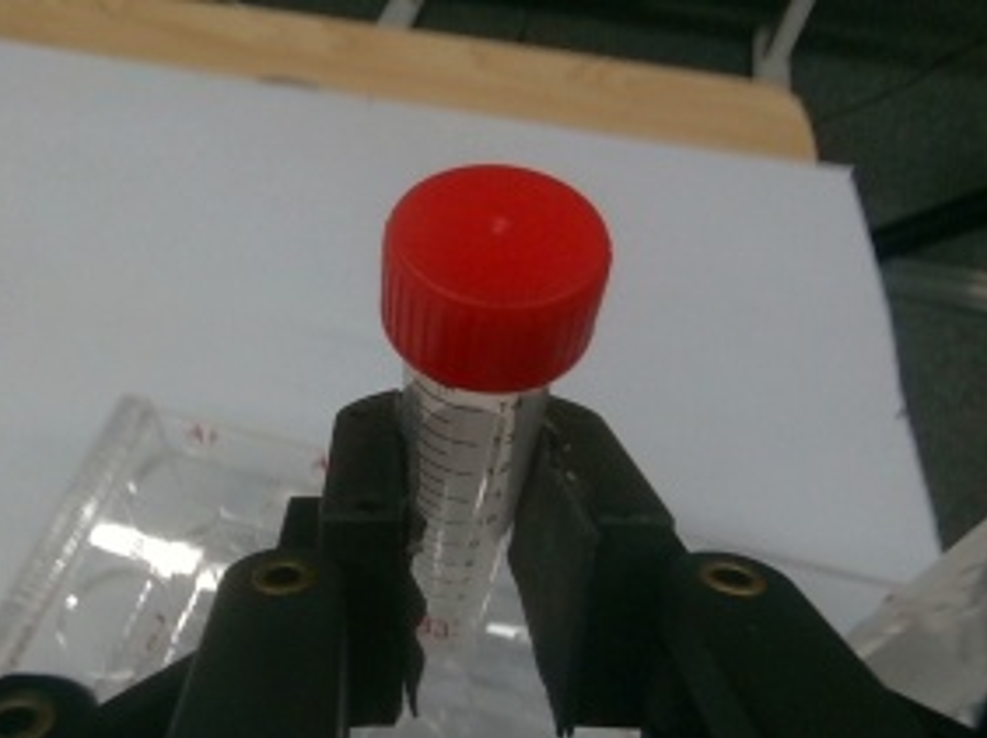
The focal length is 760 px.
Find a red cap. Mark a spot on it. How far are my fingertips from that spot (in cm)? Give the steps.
Where the fingertips would meet: pixel (447, 463), depth ~ 11.2 cm
Red cap: pixel (495, 236), depth ~ 6.3 cm
Ahead = object depth - fingertip depth = 6.3 - 11.2 = -4.9 cm
Right of the fingertips ~ 0.0 cm
Down from the fingertips ~ -2.2 cm
Distance = sqrt(ahead**2 + right**2 + down**2) = sqrt((-4.9)**2 + 0.0**2 + (-2.2)**2) = 5.4 cm
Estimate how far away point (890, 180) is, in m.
1.303
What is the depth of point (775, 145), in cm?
35.0
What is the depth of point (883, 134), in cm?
138.5
